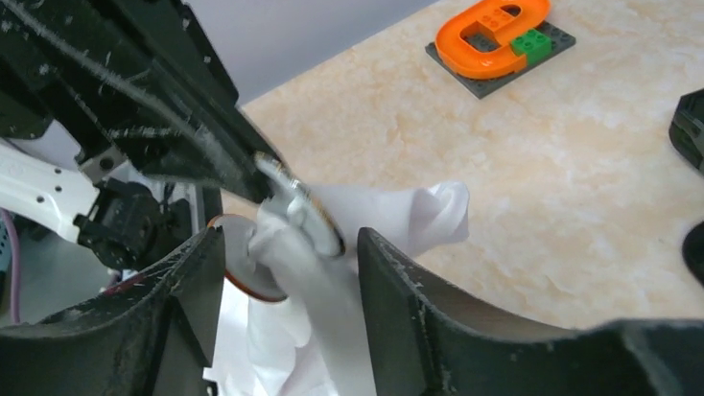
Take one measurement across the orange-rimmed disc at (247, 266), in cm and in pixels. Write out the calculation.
True size ≈ 3.4 cm
Edges: (225, 215), (262, 300)
Size in the image = √((262 - 225)² + (300 - 215)²) = 93 px
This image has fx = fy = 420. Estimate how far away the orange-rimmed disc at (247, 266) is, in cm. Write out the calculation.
Distance from the camera = focal length × true size / size in the image = 420 × 3.4 / 93 = 15.4 cm
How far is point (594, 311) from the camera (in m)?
0.334
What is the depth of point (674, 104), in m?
0.401
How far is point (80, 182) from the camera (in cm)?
43.7
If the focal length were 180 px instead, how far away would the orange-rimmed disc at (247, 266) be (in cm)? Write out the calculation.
Distance from the camera = focal length × true size / size in the image = 180 × 3.4 / 93 = 6.6 cm
